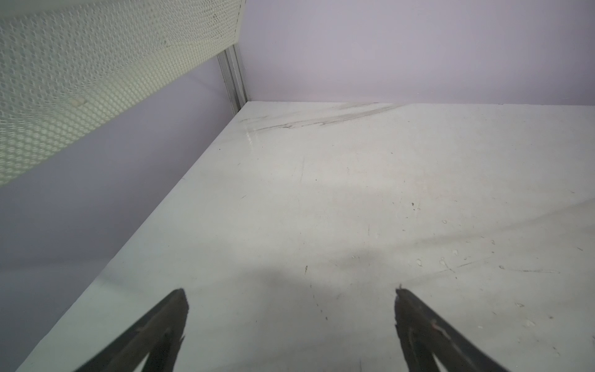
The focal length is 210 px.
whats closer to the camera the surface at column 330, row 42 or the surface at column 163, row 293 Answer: surface at column 163, row 293
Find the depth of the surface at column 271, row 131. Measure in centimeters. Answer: 35.3
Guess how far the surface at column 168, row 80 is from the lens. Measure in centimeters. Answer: 16.6
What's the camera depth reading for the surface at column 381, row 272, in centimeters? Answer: 17.5
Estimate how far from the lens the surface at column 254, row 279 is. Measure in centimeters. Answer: 18.5
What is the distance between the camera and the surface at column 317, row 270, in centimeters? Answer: 18.3
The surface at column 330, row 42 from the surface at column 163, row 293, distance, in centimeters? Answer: 40.7
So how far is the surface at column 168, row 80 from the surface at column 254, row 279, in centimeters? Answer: 17.0
